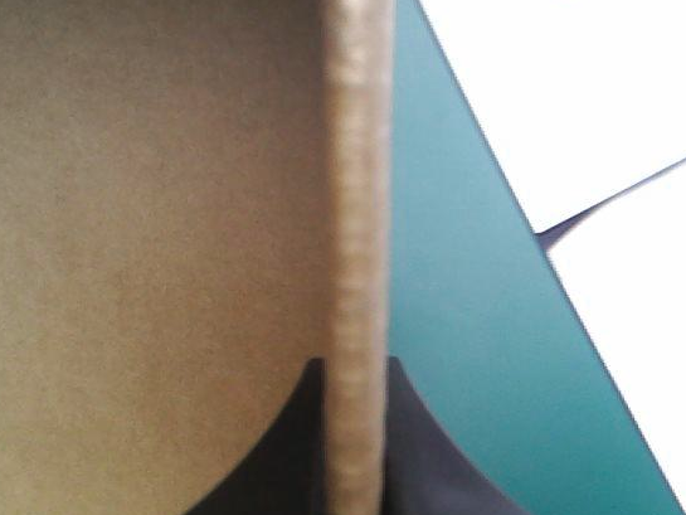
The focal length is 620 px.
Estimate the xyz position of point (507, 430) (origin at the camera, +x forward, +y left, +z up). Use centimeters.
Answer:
(26.7, -7.0, -7.3)

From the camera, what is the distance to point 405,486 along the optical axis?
0.253 feet

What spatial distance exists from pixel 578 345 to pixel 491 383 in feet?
0.135

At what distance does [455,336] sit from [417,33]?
0.433 ft

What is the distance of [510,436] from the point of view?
26.7 centimetres

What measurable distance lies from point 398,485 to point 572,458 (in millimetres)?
219

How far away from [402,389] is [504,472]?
0.184 meters

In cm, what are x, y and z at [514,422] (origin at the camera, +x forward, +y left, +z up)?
(26.7, -7.3, -7.0)

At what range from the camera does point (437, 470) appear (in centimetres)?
8.2

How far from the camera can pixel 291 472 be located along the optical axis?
80 millimetres

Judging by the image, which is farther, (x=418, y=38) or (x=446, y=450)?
(x=418, y=38)

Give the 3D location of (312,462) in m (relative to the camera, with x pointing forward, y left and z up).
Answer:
(0.083, 0.004, -0.027)

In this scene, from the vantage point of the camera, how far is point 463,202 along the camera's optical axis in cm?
26.7

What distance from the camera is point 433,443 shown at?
8.9 cm

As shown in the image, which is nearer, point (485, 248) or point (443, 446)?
point (443, 446)

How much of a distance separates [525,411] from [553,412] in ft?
0.039

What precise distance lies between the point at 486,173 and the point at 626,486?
0.147 metres

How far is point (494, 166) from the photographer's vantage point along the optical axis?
26.6cm

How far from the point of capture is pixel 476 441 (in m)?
0.266

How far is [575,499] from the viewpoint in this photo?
0.268 m

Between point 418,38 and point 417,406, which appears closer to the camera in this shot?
point 417,406
